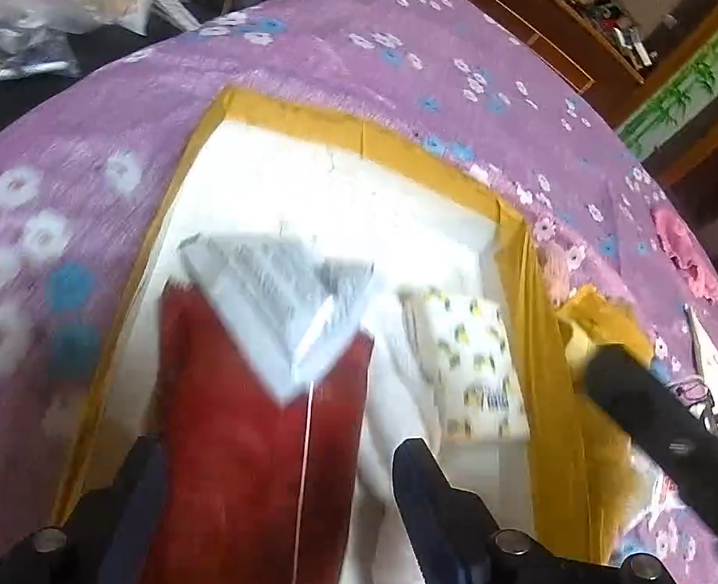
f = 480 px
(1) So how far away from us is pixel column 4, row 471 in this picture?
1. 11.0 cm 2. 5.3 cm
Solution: 1
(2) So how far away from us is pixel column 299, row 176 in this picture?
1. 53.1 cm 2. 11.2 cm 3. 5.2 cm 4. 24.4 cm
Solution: 4
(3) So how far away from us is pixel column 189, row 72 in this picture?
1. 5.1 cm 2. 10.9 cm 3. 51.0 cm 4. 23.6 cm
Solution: 4
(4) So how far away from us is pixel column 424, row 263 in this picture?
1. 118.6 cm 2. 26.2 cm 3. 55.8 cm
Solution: 2
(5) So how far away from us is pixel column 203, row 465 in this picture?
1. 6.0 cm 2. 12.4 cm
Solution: 2
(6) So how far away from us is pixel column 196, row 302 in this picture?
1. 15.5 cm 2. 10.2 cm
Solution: 1
